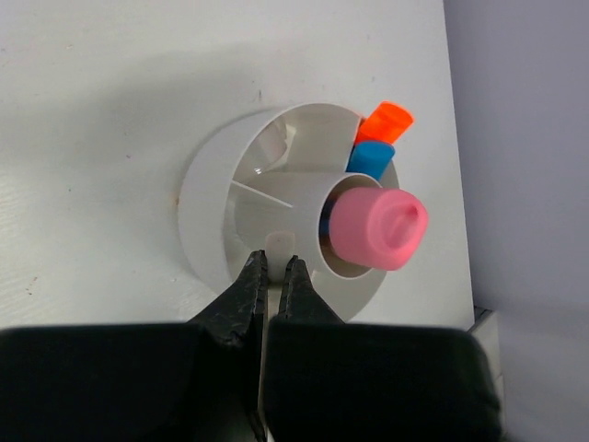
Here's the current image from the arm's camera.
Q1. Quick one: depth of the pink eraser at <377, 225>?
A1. Its depth is about 17.1 centimetres.

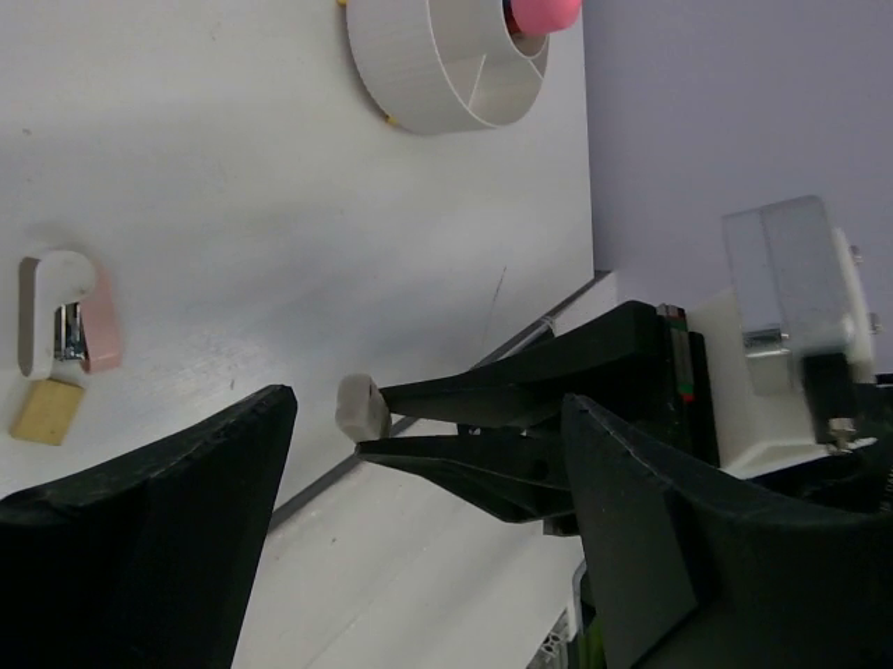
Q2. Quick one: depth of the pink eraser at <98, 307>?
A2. Its depth is about 27.8 centimetres.

